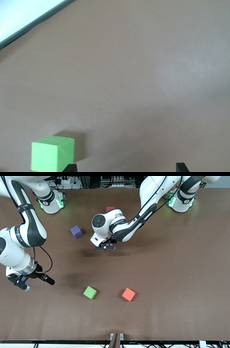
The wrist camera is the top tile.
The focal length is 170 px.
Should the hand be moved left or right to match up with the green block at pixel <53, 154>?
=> Left, no doubt.
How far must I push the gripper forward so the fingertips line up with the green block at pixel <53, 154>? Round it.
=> 17 centimetres or so.
